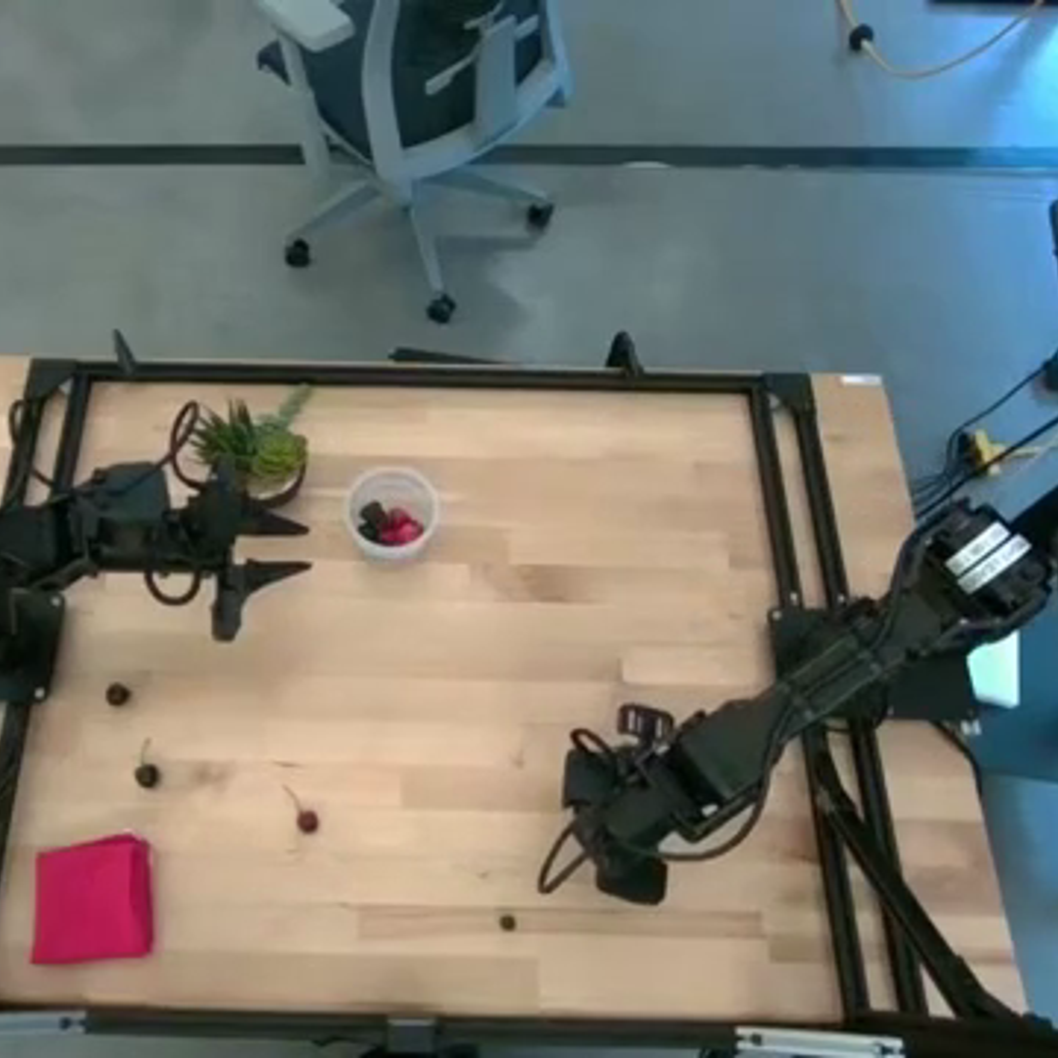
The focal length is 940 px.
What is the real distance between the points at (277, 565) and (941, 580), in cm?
57.0
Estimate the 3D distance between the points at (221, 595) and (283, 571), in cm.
7.2
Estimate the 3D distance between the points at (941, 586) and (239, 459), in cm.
62.4
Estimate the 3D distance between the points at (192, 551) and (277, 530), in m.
0.105
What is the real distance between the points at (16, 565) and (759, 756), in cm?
63.9
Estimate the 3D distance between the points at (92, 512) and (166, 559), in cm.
9.5
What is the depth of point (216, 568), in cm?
90.3
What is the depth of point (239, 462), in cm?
93.2
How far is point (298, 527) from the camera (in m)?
0.948
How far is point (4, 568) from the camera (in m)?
0.825
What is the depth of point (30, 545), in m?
0.828
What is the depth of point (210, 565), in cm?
89.9
